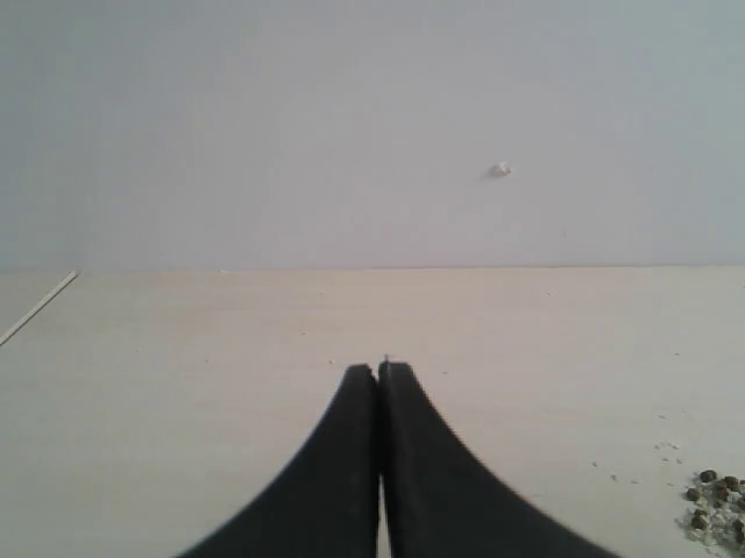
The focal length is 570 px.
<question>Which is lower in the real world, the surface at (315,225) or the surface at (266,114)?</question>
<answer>the surface at (315,225)</answer>
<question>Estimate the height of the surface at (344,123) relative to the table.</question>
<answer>7.2 inches</answer>
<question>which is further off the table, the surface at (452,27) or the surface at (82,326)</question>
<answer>the surface at (452,27)</answer>
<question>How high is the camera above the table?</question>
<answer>11.6 inches</answer>
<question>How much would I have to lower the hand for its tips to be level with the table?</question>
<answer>8.6 inches</answer>
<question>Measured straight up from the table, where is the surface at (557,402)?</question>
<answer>0.0 inches</answer>
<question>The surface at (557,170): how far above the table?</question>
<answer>4.9 inches</answer>
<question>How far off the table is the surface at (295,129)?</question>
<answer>7.0 inches</answer>
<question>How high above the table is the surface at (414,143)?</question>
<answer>6.2 inches</answer>
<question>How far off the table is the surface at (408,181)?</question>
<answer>4.5 inches</answer>
